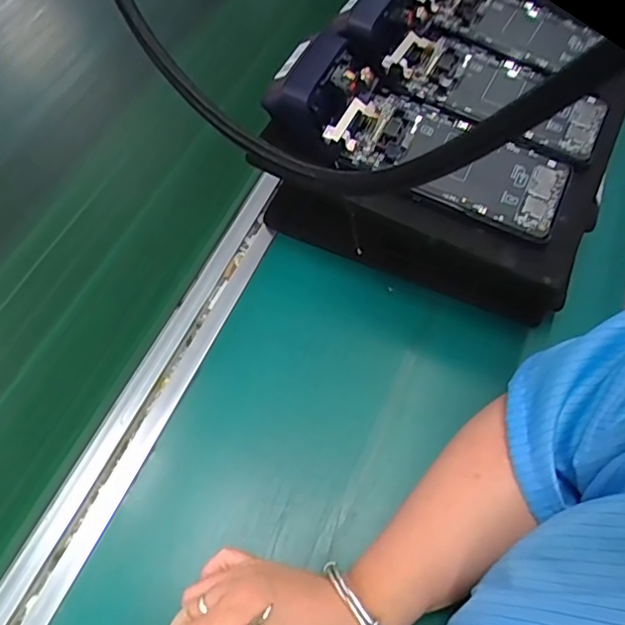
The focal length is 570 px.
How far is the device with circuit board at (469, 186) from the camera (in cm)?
41.7
